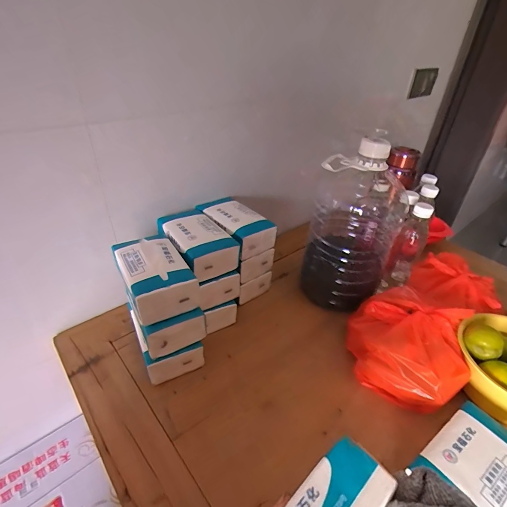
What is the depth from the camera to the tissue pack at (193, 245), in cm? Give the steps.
Edges: (178, 213), (227, 273)
Physical size across the line of sight ≈ 14.3 cm
Apparent size = √((227 - 178)² + (273 - 213)²) = 77 px
Focal length ≈ 310 px
Depth = focal length × physical size / apparent size = 310 × 14.3 / 77 = 57.6 cm
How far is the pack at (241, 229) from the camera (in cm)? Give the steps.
Edges: (219, 199), (264, 252)
Physical size across the line of sight ≈ 14.2 cm
Apparent size = √((264 - 219)² + (252 - 199)²) = 70 px
Depth = focal length × physical size / apparent size = 310 × 14.2 / 70 = 62.9 cm
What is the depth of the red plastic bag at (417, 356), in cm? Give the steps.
Edges: (347, 348), (460, 348)
Physical size across the line of sight ≈ 19.4 cm
Apparent size = 460 - 347 = 113 px
Depth = focal length × physical size / apparent size = 310 × 19.4 / 113 = 53.2 cm
